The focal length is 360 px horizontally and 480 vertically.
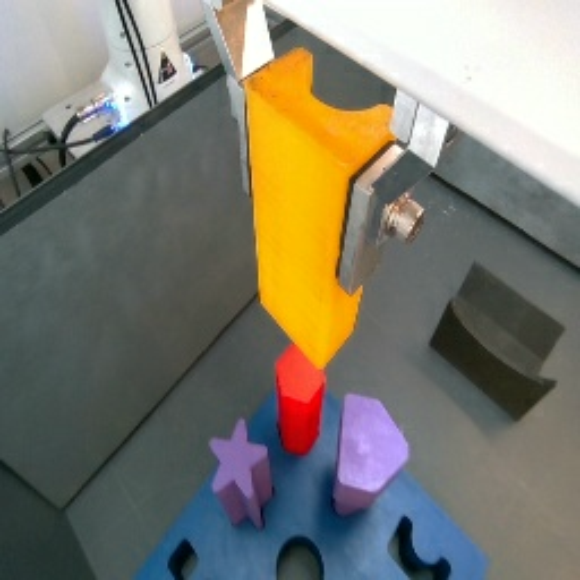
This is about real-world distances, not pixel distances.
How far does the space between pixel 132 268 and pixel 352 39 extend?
0.384 meters

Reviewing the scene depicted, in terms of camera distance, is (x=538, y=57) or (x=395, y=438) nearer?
(x=538, y=57)

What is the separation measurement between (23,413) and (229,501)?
0.240 metres

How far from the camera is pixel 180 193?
1.448 feet

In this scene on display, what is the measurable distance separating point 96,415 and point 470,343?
0.435 m

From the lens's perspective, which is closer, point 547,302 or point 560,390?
point 560,390

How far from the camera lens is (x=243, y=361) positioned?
0.464 metres

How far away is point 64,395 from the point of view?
1.249 ft

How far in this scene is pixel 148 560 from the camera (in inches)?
12.59

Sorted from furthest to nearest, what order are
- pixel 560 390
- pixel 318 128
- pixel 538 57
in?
pixel 560 390 > pixel 318 128 > pixel 538 57

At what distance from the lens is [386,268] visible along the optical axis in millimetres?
527

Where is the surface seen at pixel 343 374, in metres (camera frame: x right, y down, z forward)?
(0.076, 0.079, 0.453)

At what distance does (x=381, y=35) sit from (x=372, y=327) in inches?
16.74

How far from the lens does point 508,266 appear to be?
0.525 meters

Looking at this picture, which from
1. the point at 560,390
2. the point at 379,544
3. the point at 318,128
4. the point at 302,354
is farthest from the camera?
the point at 560,390

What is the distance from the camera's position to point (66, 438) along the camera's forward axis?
383 millimetres

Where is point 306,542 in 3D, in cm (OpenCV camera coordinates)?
(2.3, 18.2, 34.3)

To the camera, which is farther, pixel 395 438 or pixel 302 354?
pixel 302 354

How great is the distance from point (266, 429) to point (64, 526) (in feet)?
0.744

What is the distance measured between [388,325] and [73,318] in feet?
1.266

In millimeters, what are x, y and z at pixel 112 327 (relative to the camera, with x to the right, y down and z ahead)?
(-196, 30, 404)

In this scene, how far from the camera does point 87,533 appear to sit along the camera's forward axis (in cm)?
37.6

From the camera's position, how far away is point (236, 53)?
0.409 feet
